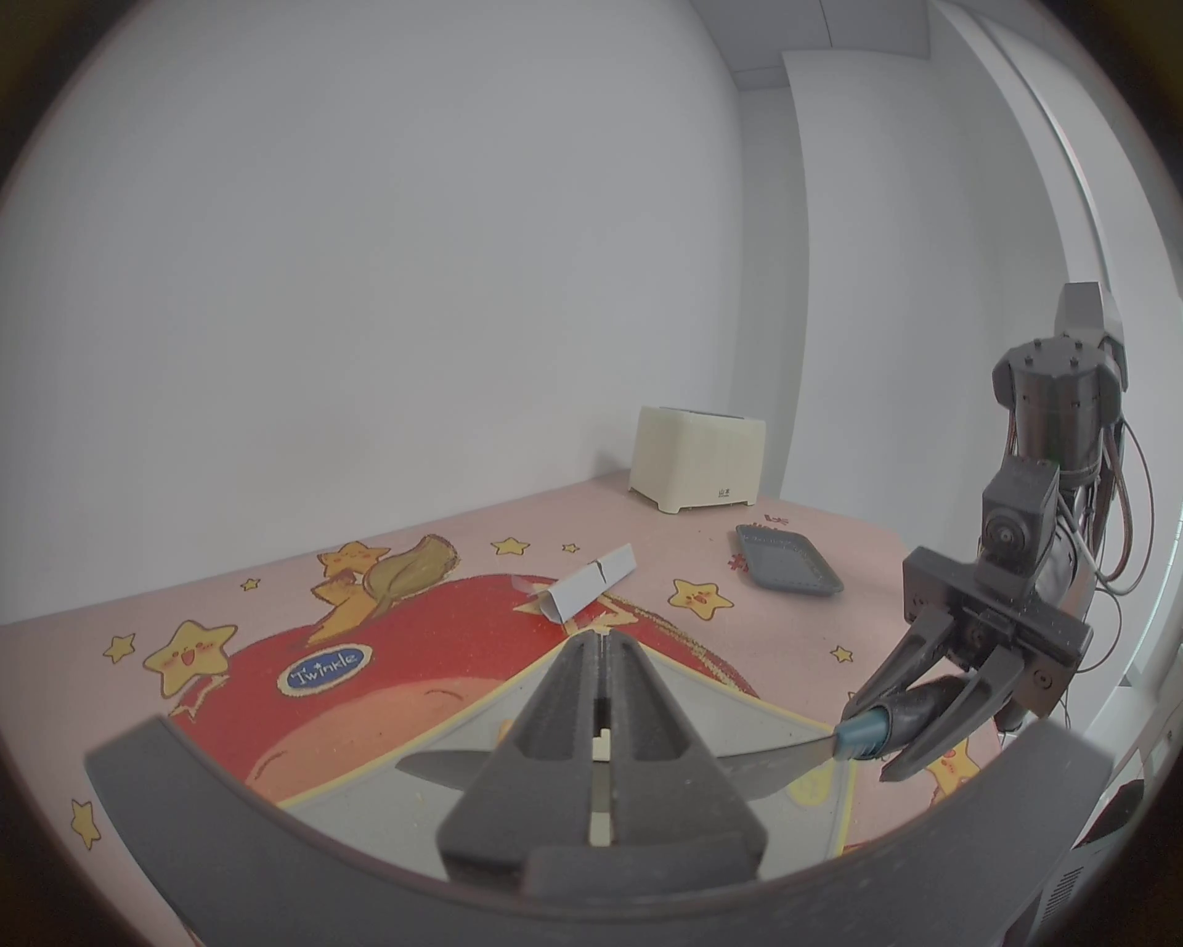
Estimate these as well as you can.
**Question:** Can you estimate how far the dark flat tray is from the cream toaster? Reply in plain English.
**Answer:** About 0.23 meters apart.

**Question:** Tell me which of the cream toaster and the dark flat tray is more distant from the lens. Reply in plain English.
**Answer:** The farther one is the cream toaster.

**Question:** how wide would u say the cream toaster is
Reply in plain English.
**Answer:** I'd say 0.15 meters.

